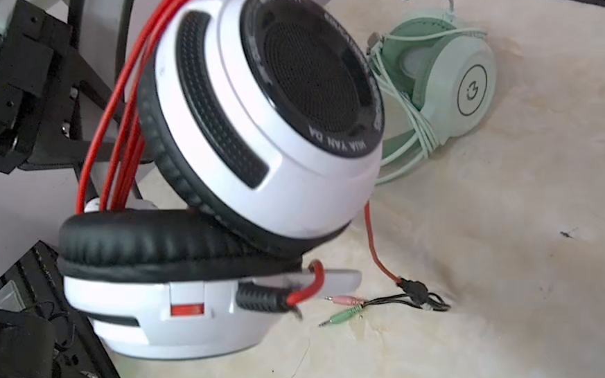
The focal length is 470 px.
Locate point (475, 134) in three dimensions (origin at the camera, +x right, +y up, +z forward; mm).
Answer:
(200, 57, 549)

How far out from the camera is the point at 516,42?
0.612 metres

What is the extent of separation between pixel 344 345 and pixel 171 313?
324mm

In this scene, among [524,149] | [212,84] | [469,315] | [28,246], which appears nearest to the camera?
[212,84]

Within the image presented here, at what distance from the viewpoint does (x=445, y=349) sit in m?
0.413

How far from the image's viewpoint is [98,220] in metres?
0.161

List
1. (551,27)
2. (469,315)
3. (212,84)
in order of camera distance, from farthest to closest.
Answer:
1. (551,27)
2. (469,315)
3. (212,84)

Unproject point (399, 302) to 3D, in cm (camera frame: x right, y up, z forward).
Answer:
(9.6, -10.7, 45.7)

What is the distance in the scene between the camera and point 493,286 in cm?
43.2

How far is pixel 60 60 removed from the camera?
0.870ft

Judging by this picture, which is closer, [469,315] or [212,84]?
[212,84]

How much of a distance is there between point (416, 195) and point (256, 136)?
0.404 m

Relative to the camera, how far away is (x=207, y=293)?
0.157m

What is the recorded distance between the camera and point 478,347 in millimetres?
404

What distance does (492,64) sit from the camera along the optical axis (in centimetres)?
52.0

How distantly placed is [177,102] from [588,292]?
0.395m

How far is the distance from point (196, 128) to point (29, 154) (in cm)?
16.6

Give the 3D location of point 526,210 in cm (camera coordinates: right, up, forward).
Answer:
(22.4, -2.2, 46.7)

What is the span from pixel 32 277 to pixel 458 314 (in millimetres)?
607

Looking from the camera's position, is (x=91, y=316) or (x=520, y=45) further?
(x=520, y=45)

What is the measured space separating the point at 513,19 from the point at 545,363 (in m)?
0.441

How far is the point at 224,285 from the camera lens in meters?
0.159

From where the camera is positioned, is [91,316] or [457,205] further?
[457,205]
